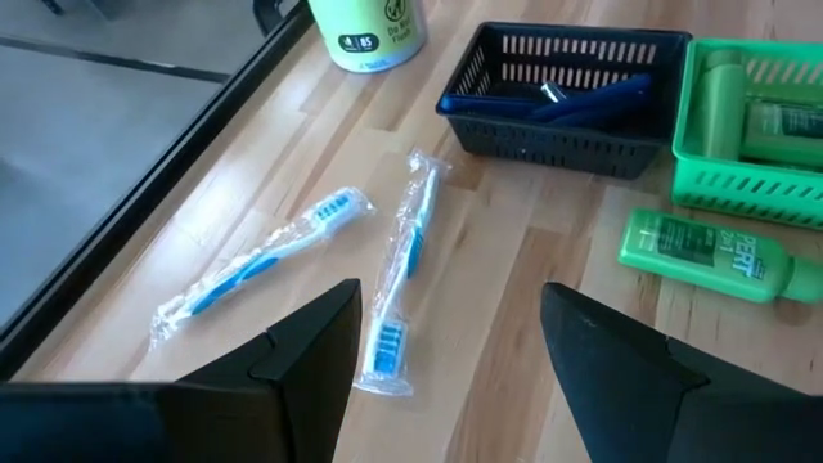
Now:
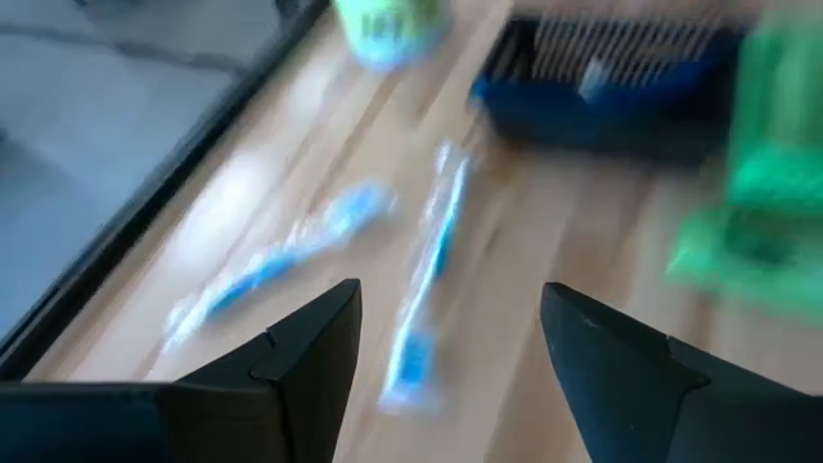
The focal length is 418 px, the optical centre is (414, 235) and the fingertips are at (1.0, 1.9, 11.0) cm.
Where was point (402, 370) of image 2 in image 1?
[377, 357]
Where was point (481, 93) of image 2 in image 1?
[446, 109]
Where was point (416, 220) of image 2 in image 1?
[391, 221]
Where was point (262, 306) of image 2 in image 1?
[246, 304]
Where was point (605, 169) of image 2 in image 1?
[561, 174]
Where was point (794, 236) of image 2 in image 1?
[727, 229]
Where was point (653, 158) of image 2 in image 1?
[603, 165]
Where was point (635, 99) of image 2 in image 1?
[590, 110]
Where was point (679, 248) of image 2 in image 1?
[626, 242]
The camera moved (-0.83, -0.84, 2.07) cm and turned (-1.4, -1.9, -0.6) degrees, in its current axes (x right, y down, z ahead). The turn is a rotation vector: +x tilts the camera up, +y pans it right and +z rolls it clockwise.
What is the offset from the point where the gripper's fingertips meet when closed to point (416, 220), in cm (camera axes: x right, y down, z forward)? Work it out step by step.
Match in image 1: (391, 221)
Lens distortion: small, but the point shifts too little to triangulate reliably
Depth ≈ 30.9 cm
Right of the camera = (x - centre x) * depth / focal length = (416 - 414) * 30.9 / 418 = 0.1 cm
Down from the camera = (y - centre y) * depth / focal length = (220 - 235) * 30.9 / 418 = -1.1 cm
Offset = (right, down, depth) - fingertips = (0.1, -1.1, 30.9) - (1.0, 1.9, 11.0) = (-0.9, -3.0, 19.9) cm
Is that point where the fingertips would close? no
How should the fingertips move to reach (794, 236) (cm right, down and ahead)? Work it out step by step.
Match in image 1: (727, 229)
Lens distortion: small
With the camera's turn undone = (727, 229) rotated by (1.4, 1.9, 0.6) degrees = (749, 222)
Parallax in x = 749 - 794 = -45 px
Pixels from centre = 749 - 414 = 335 px
Depth = (focal length * move right - pixels from centre * move ahead) / parallax = (418 * (-0.83) - 335 * 2.07) / (-45) = (-346.94 - 693.45) / (-45) = -1040.39 / (-45) = 23.1 cm
Right of the camera ≈ 21.3 cm
Down from the camera ≈ 0.0 cm
Offset = (right, down, depth) - fingertips = (21.3, 0.0, 23.1) - (1.0, 1.9, 11.0) = (20.3, -1.9, 12.1) cm
Is that point where the fingertips would close? no
